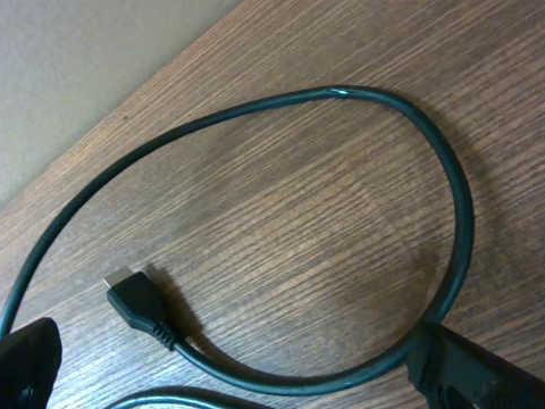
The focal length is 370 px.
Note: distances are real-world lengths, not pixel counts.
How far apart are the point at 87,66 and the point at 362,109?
176mm

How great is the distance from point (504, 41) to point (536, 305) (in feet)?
0.335

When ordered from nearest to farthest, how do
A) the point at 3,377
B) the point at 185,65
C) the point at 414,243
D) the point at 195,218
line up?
the point at 3,377, the point at 414,243, the point at 195,218, the point at 185,65

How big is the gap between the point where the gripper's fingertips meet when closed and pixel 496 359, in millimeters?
56

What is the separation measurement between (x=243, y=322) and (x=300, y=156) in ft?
0.260

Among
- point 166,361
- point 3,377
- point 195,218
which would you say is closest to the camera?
point 3,377

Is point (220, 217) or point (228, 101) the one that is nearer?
point (220, 217)

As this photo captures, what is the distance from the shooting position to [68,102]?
0.788 ft

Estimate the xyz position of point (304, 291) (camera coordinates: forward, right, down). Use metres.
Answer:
(0.151, 0.013, 0.035)

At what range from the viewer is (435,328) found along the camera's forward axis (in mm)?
91

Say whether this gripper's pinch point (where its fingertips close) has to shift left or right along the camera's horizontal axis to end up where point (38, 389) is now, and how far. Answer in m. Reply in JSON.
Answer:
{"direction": "left", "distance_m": 0.045}

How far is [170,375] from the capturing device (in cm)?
16.3

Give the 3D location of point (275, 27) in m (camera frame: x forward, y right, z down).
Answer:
(0.211, 0.001, -0.101)

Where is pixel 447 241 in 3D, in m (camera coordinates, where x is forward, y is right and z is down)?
(0.137, 0.062, 0.013)

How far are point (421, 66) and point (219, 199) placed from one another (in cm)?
11.0

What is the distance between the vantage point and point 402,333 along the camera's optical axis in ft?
0.435

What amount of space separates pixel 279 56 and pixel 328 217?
3.89 inches

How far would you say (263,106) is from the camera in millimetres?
192

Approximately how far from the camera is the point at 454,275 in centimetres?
13.0

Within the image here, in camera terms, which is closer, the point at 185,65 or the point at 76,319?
the point at 76,319

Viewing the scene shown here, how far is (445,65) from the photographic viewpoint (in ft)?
0.526

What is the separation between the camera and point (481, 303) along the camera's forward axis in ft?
0.414

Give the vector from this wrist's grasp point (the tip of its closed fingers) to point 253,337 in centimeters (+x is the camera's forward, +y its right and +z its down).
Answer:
(5.9, 0.1, 2.1)

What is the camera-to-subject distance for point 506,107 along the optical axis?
14.5 cm

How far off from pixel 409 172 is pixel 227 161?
0.289ft

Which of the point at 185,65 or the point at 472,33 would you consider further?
the point at 185,65

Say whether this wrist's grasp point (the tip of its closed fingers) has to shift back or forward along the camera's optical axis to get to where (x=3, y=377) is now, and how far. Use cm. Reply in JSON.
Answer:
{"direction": "back", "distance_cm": 2.7}
